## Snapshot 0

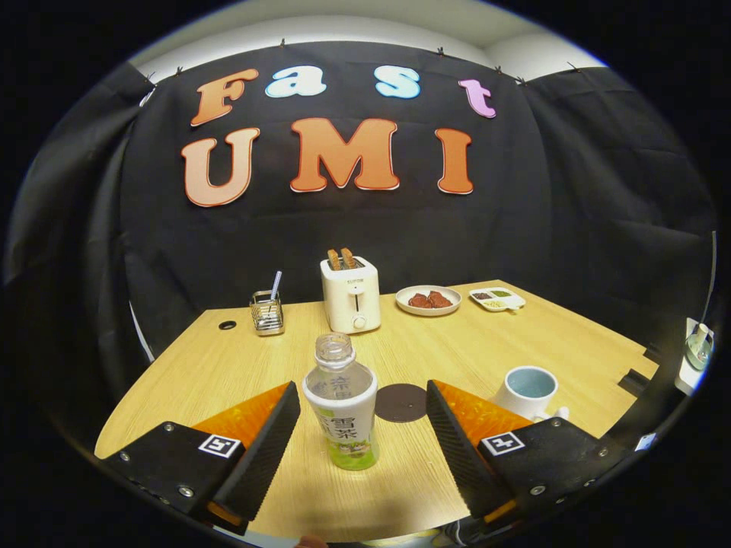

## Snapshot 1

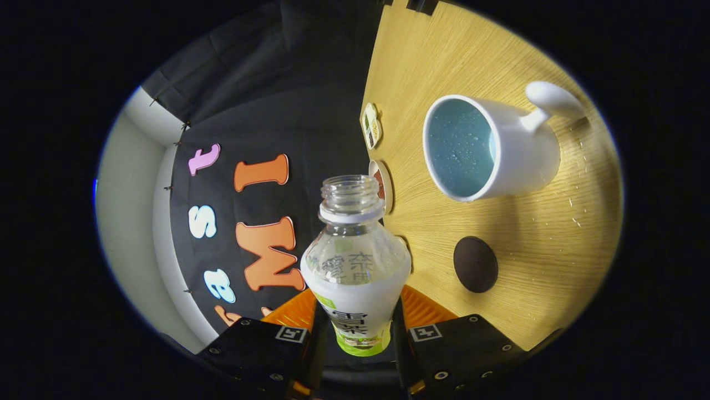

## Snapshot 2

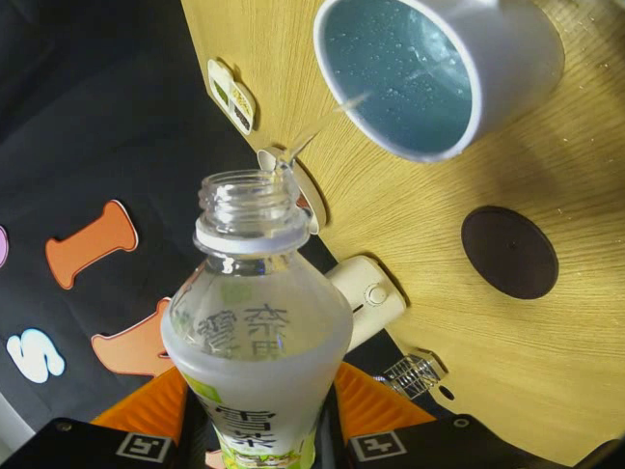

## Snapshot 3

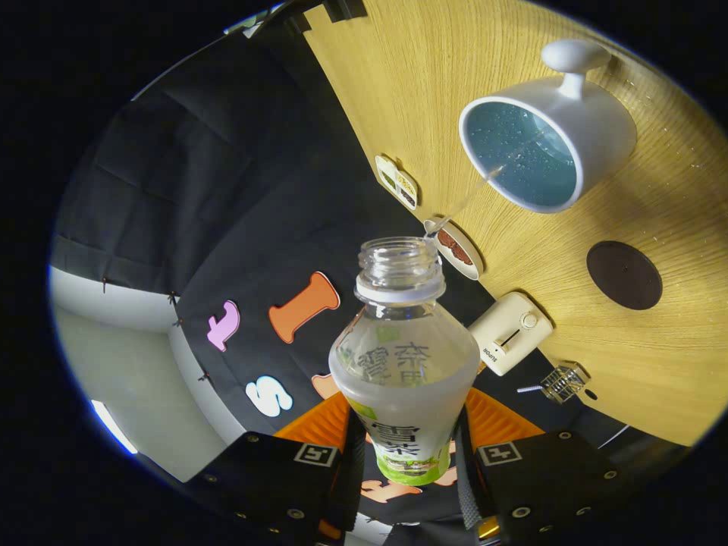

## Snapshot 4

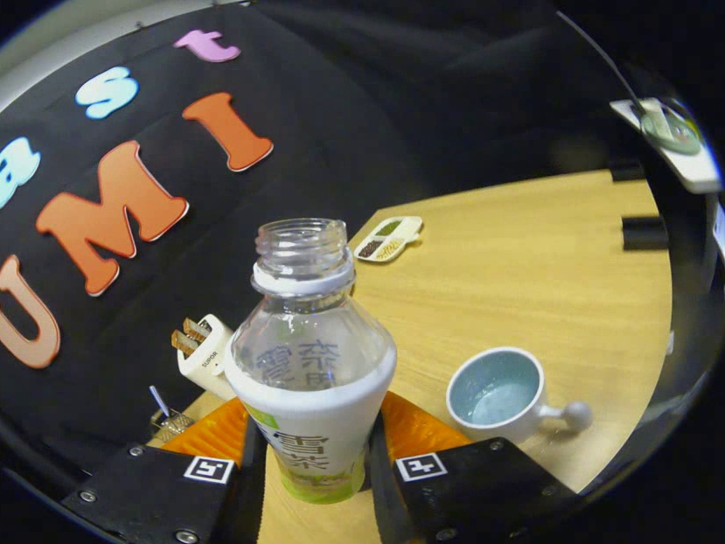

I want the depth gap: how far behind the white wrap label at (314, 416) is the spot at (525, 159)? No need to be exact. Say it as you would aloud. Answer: Six hundred seventy-eight millimetres
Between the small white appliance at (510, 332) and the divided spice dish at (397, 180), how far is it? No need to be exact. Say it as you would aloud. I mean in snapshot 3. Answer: Four hundred eighty-two millimetres
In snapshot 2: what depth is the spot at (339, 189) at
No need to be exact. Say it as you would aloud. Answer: Four hundred seventy-one millimetres
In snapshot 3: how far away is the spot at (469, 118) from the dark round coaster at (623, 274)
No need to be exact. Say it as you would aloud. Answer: Two hundred thirty-nine millimetres
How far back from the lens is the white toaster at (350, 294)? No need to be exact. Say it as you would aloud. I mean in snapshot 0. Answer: Five hundred forty-three millimetres
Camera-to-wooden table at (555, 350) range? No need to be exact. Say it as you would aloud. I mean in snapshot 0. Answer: Four hundred eleven millimetres
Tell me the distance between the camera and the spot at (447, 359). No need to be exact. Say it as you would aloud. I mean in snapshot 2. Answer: Five hundred thirty-four millimetres
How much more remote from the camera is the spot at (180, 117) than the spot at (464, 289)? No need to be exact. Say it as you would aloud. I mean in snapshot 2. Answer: Four hundred forty-seven millimetres
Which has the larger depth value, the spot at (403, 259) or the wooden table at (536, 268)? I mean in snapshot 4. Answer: The spot at (403, 259)
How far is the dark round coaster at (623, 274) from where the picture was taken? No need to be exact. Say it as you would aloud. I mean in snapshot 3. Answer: One hundred fifty-one millimetres
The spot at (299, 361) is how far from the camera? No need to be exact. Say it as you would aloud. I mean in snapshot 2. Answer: Eighty-one millimetres
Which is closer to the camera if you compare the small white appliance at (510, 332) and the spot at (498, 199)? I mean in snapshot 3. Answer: The spot at (498, 199)
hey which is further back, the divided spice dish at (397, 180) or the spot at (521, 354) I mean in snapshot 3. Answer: The divided spice dish at (397, 180)
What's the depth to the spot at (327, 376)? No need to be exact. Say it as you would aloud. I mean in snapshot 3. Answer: Eight hundred thirteen millimetres
